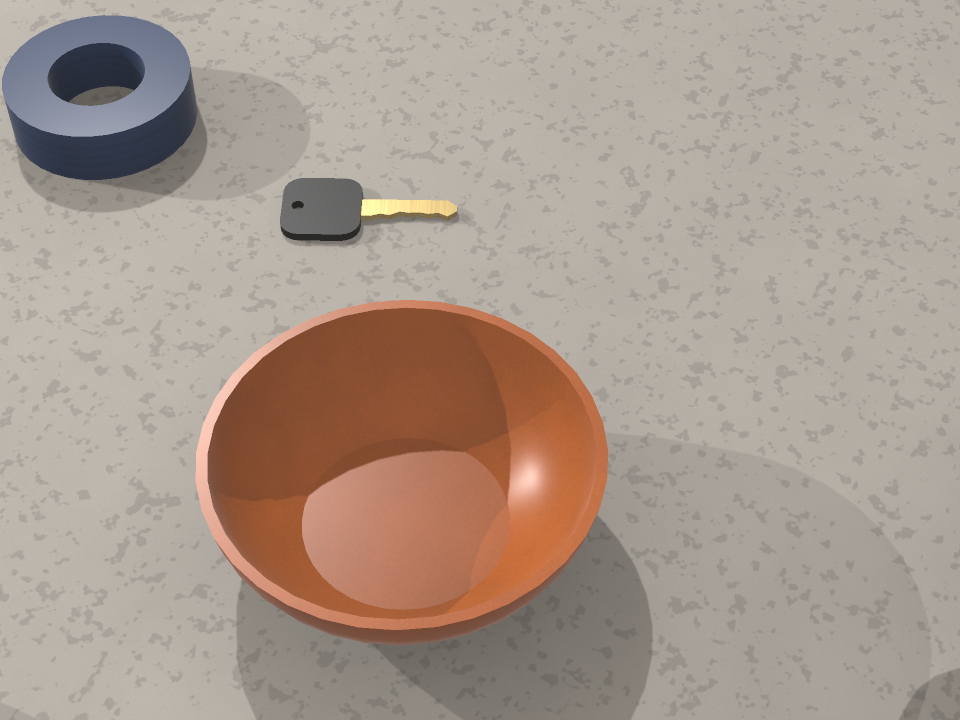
(1) How far would I have to move to get from the bowl at x=402, y=470 to the key at x=344, y=209 in a straight line? (in cm) Reply in plain English.
Solution: approx 10.7 cm
(2) In this picture, how far from the camera is the key at x=344, y=209? (in cm) Reply in plain English.
Solution: Somewhere near 54.2 cm.
(3) Estimate the extra distance from the camera to the surface at x=48, y=87 compared with the bowl at x=402, y=470. (in cm) Reply in plain English.
Solution: 8.2 cm, approximately.
(4) In this picture, how far from the camera is the surface at x=287, y=483? (in cm) Reply in plain English.
Solution: 46.5 cm from the camera.
